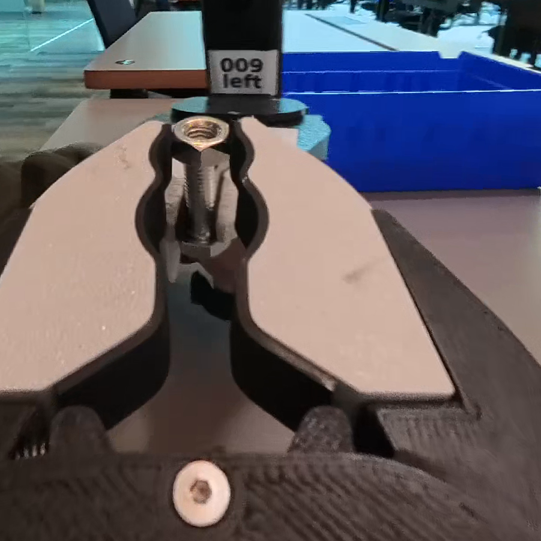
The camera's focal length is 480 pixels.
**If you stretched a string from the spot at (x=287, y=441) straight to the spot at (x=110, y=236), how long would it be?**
0.188 metres or so.

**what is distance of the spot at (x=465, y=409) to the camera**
I'd estimate 0.072 metres.

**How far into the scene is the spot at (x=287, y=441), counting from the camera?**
I'd say 0.252 metres.

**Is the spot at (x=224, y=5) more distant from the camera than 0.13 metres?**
Yep

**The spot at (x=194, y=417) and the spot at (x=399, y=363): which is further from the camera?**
The spot at (x=194, y=417) is further away.

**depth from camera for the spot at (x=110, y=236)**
It's about 0.085 metres away.

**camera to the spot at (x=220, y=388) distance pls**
Approximately 0.273 metres.

